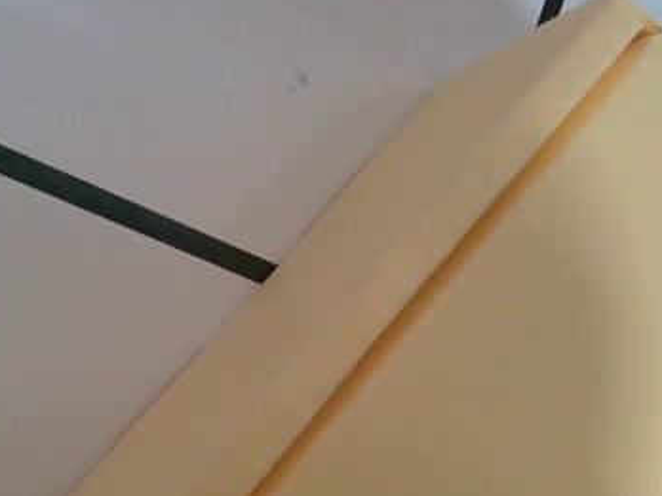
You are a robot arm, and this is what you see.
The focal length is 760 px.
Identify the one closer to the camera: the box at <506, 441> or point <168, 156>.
box at <506, 441>
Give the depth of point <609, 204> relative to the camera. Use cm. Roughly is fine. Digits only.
10
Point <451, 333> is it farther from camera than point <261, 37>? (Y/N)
N
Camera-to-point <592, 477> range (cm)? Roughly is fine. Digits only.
10
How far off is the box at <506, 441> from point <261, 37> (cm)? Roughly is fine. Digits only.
7
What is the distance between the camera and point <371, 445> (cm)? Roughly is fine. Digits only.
9
